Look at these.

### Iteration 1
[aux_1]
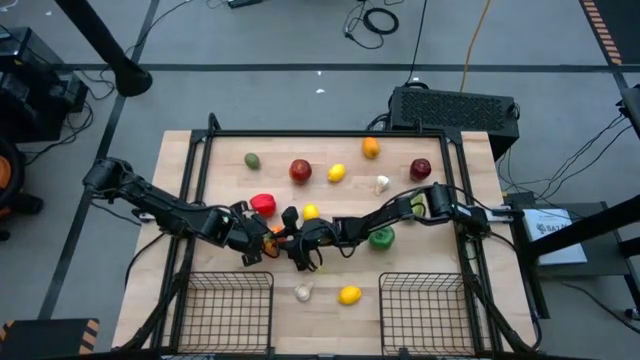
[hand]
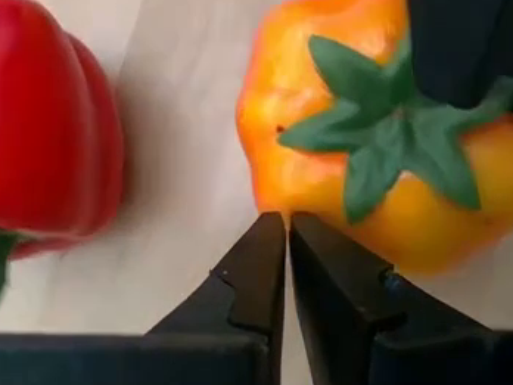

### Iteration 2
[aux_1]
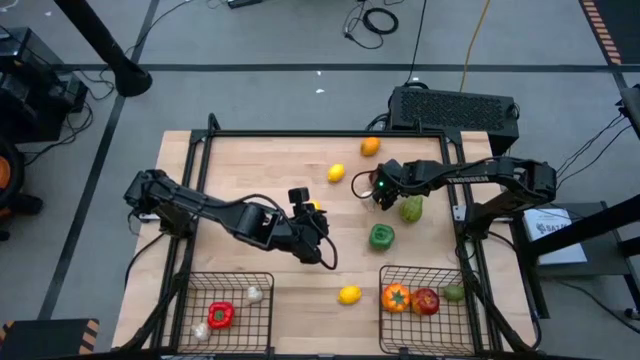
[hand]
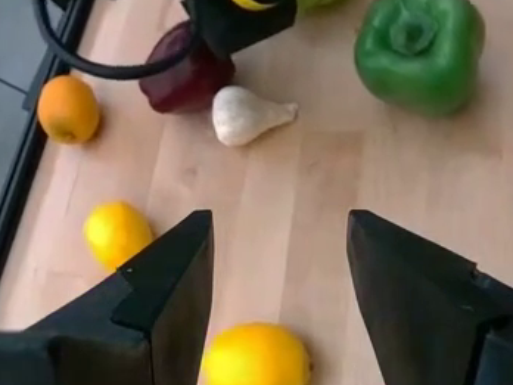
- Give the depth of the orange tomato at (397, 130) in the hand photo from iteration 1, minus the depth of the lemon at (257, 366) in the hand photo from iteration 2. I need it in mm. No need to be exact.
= -182
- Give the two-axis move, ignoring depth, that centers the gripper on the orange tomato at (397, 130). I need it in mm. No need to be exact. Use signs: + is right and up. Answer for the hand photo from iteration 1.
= [24, 26]
